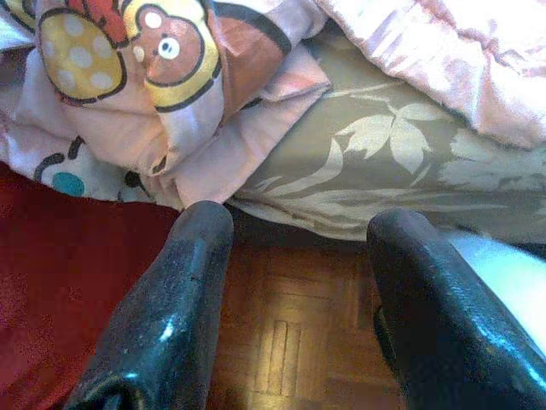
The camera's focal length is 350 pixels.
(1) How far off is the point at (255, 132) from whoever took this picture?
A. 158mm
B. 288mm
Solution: B
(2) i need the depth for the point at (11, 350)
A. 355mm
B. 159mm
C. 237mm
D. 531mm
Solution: A
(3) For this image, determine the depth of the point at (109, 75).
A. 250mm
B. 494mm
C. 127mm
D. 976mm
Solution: A
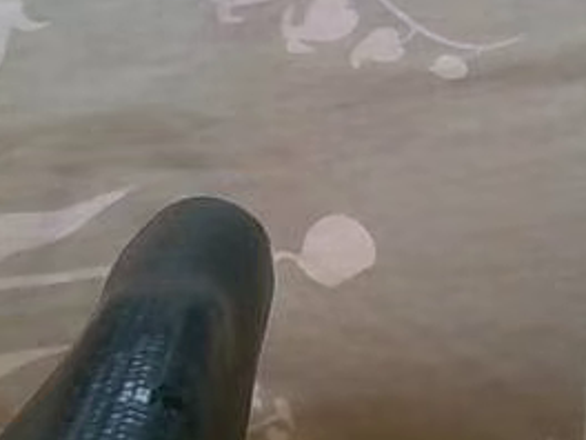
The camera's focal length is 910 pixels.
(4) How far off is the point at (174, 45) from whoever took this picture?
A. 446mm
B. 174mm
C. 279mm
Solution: C
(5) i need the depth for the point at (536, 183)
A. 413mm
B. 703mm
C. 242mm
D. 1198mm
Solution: C
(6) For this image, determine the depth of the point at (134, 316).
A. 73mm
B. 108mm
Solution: A
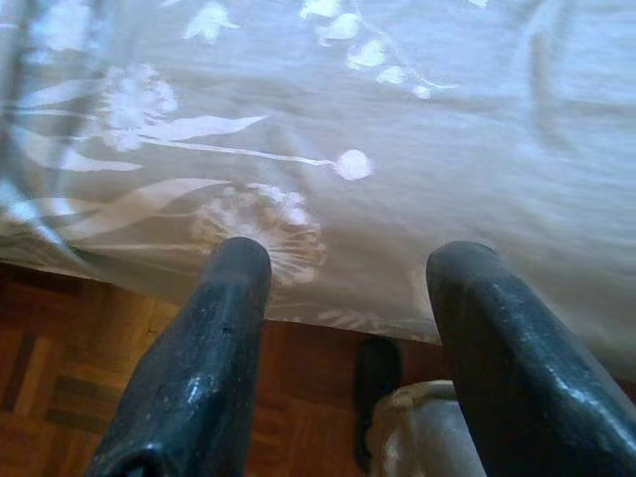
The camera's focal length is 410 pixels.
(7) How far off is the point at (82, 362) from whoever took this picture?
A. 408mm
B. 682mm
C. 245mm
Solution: B
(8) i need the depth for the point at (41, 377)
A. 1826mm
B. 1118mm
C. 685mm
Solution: C
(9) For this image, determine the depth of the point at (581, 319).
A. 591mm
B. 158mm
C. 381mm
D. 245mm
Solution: D
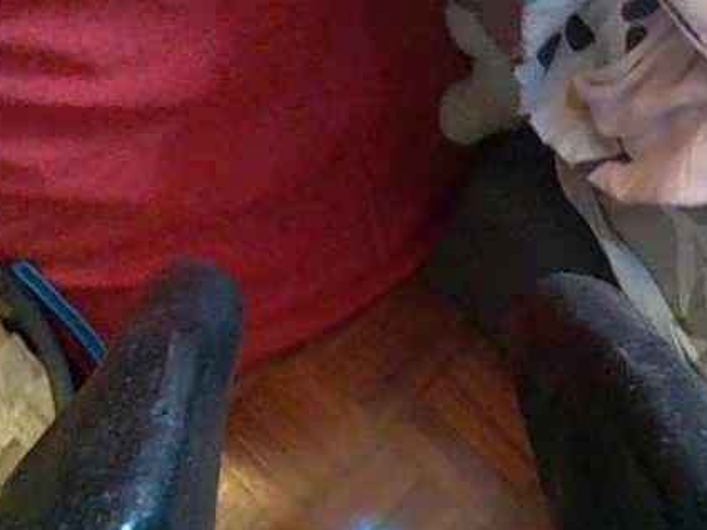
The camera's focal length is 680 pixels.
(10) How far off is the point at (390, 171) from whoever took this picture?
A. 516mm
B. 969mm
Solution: A
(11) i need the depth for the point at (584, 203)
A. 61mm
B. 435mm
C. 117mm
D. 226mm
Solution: B
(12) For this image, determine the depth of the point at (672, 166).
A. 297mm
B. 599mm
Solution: A
